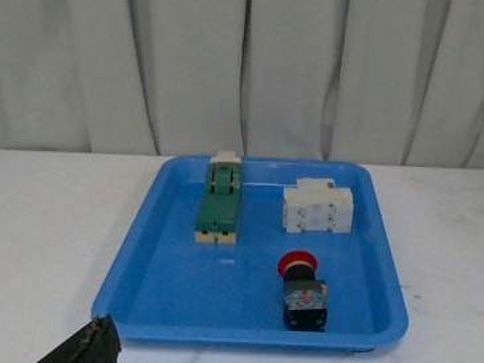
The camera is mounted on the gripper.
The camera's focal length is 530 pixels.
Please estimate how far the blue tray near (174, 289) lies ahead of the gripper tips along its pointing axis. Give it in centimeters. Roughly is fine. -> 33 cm
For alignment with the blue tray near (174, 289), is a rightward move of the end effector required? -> no
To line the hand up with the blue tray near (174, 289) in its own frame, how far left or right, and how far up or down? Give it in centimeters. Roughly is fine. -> left by 11 cm / down by 25 cm
